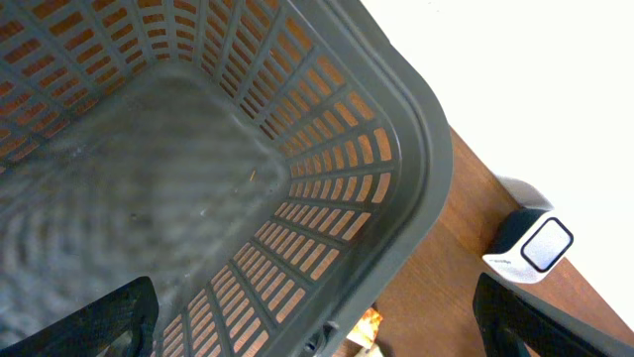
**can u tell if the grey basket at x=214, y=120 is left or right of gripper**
left

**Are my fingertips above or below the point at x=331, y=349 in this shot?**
above

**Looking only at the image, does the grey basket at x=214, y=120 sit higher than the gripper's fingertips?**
yes

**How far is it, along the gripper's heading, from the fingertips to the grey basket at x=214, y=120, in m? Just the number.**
0.335

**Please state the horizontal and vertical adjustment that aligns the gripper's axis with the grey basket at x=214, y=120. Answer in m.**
0.134 to the left, 0.042 down

